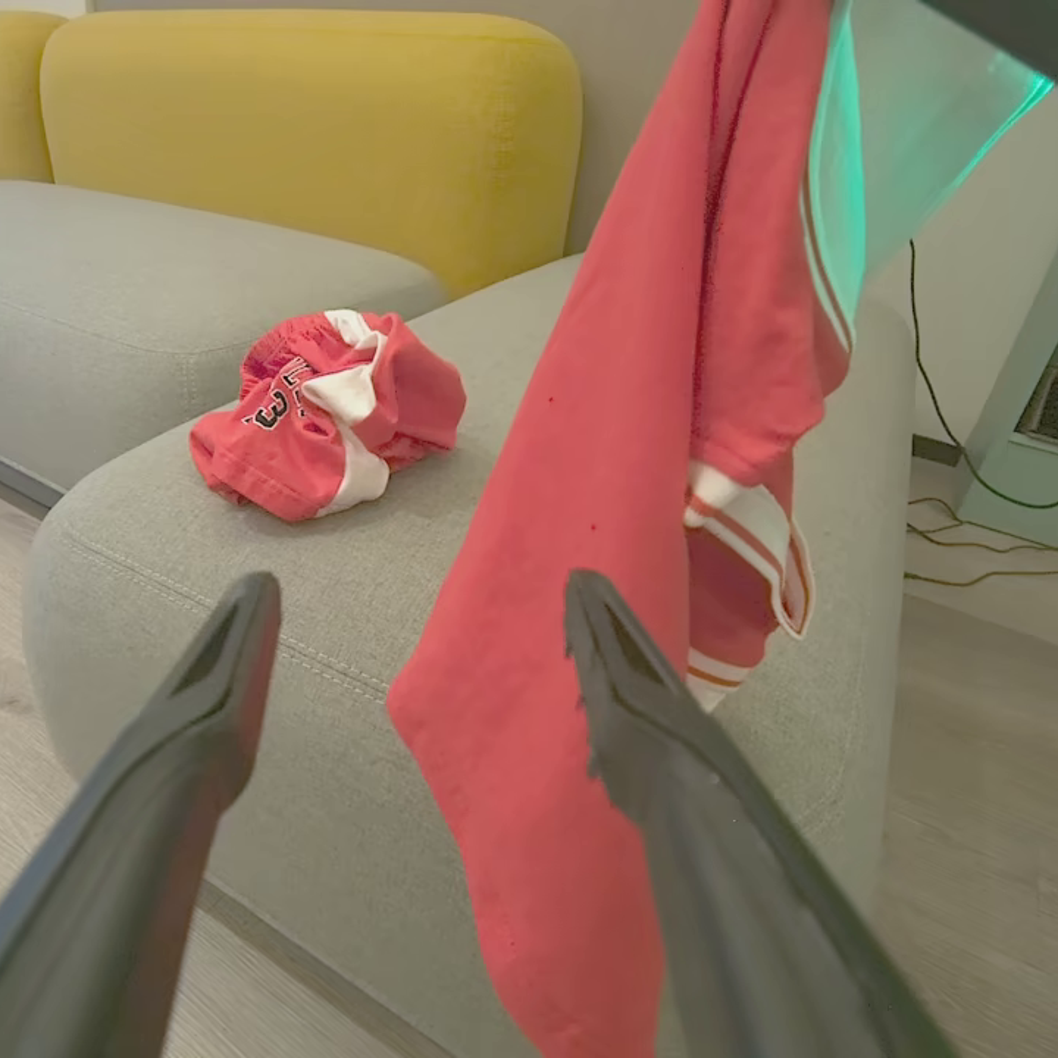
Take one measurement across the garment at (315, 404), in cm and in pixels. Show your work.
Real size ≈ 13.4 cm
Edges: (268, 333), (378, 497)
Apparent size = √((378 − 268)² + (497 − 333)²) = 197 px
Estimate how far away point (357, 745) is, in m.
0.372
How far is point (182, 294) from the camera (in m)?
0.866
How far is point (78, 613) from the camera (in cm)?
47.6
